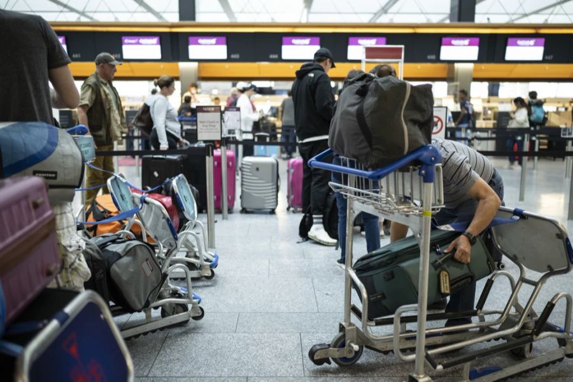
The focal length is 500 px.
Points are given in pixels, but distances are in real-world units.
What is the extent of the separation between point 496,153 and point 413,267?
3.65 meters

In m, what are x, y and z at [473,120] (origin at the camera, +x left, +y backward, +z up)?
(-4.39, -11.73, 1.67)

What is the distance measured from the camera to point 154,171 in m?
5.65

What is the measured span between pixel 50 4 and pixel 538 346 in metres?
16.1

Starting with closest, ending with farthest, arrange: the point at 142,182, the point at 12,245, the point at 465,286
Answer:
1. the point at 12,245
2. the point at 465,286
3. the point at 142,182

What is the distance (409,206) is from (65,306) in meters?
1.35

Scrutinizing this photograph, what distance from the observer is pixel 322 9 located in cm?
1684

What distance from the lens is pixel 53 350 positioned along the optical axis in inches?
42.6

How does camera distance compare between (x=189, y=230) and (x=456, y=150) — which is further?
(x=189, y=230)

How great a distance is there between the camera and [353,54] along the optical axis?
12.0 m

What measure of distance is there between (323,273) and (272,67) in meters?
12.1

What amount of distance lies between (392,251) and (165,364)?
122 cm

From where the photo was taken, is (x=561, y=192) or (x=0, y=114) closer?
(x=0, y=114)

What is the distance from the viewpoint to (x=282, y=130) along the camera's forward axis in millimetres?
12273

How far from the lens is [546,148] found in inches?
563

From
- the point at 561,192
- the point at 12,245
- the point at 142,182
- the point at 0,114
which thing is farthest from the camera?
the point at 561,192

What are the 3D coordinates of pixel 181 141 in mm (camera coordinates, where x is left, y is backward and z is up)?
(1305, -6176, 619)

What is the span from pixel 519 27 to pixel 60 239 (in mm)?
12663

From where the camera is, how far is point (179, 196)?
3.58m

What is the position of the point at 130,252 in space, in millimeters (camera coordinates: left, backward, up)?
(765, -2439, -301)

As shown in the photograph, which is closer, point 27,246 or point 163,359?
point 27,246

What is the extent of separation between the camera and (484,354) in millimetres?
2164

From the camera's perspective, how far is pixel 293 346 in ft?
8.59
